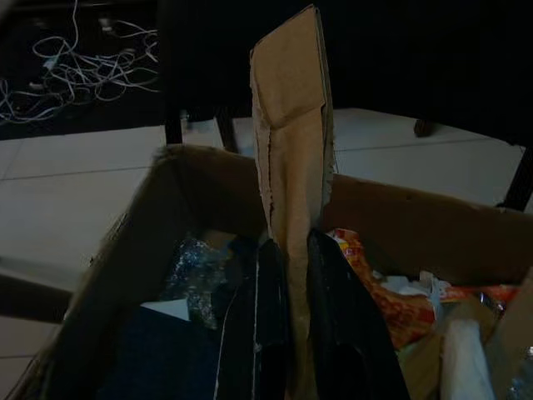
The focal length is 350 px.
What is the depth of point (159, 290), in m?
0.41
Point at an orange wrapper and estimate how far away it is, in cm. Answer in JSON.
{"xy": [380, 292], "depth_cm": 33.0}
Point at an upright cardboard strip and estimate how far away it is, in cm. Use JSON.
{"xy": [292, 125], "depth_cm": 12.4}
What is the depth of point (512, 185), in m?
0.39
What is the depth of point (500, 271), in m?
0.35
